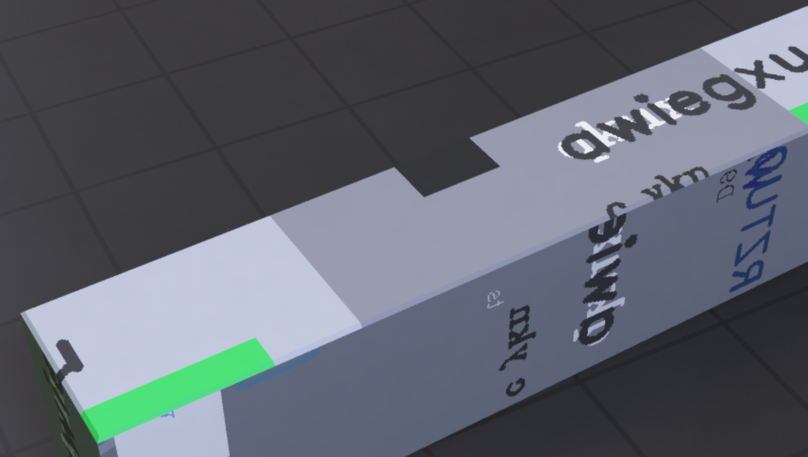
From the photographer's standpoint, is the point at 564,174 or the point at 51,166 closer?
the point at 564,174

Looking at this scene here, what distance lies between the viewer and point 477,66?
40.9 centimetres

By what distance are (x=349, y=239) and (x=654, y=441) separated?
0.079 m

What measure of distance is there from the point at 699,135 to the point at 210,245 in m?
0.109

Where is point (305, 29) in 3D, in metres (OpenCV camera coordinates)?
(-0.029, -0.060, 0.425)

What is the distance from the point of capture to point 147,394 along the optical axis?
0.254 m

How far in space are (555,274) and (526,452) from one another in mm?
39

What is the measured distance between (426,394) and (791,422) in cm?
8.0

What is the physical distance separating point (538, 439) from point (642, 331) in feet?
0.124

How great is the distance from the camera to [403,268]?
0.914ft

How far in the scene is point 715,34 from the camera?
420mm

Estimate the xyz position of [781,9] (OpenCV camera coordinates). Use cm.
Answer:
(11.4, -6.6, 43.0)

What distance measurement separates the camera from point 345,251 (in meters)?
0.282

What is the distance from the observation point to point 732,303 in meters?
0.334

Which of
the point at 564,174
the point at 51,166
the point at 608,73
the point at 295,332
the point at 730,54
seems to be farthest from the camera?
the point at 608,73

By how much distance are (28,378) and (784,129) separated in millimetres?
176

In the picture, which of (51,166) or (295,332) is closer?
(295,332)

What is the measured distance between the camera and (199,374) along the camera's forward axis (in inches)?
10.14

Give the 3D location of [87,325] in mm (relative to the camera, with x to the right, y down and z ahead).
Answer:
(-59, 18, 267)

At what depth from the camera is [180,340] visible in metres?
0.264

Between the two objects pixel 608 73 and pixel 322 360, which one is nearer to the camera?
pixel 322 360

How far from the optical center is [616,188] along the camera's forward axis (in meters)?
0.296

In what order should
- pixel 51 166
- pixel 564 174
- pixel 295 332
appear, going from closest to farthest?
1. pixel 295 332
2. pixel 564 174
3. pixel 51 166
